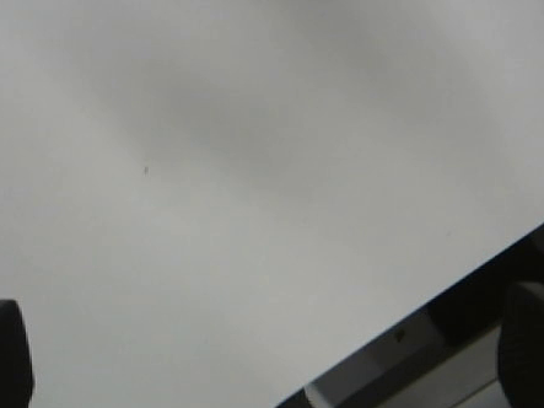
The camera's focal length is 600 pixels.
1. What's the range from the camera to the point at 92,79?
0.278 m
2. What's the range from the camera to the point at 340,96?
0.284 m
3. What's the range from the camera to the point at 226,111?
0.283 m
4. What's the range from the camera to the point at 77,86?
0.278 m
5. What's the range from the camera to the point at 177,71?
0.279 m
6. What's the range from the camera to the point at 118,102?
0.280 m
